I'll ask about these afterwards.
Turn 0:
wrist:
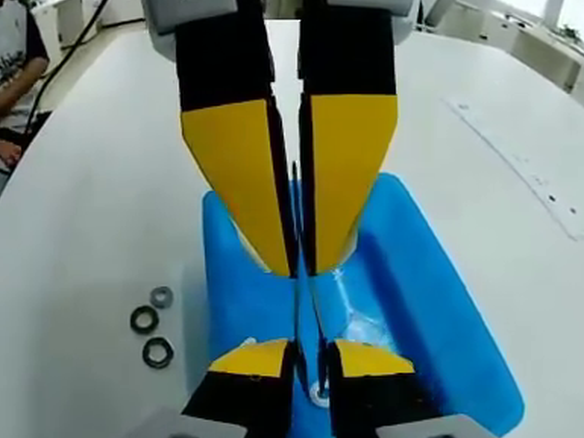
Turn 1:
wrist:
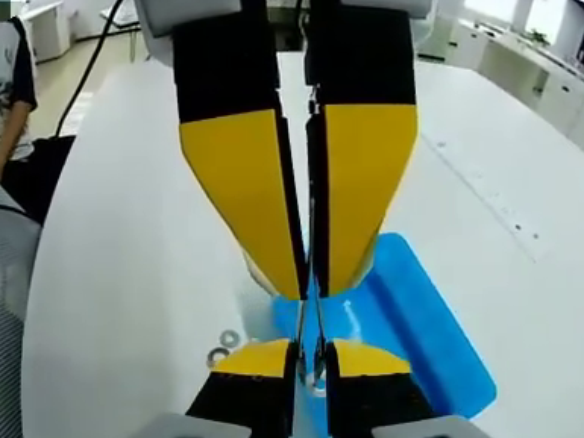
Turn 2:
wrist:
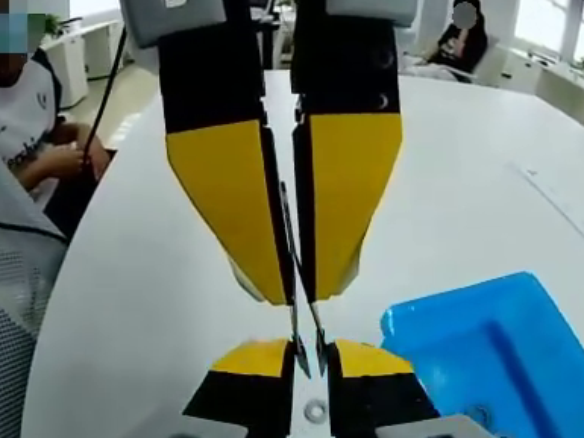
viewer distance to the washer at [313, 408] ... 17cm
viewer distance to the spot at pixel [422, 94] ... 63cm
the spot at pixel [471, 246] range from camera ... 27cm
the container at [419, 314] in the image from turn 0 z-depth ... 17cm
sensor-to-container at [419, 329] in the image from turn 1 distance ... 24cm
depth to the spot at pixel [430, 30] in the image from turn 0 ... 178cm
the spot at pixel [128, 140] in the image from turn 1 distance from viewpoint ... 43cm
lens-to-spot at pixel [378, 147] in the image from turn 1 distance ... 6cm
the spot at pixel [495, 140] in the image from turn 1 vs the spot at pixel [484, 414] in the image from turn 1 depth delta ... 35cm
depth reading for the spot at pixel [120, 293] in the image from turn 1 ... 26cm
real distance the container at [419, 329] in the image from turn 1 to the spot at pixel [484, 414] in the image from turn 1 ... 10cm
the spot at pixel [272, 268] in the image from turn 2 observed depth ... 8cm
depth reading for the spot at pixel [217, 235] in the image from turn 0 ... 17cm
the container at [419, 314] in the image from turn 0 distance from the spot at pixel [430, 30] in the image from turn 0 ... 227cm
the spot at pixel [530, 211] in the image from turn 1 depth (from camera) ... 39cm
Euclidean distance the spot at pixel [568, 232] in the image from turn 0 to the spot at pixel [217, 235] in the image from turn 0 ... 33cm
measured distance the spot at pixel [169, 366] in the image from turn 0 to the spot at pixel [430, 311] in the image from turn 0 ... 15cm
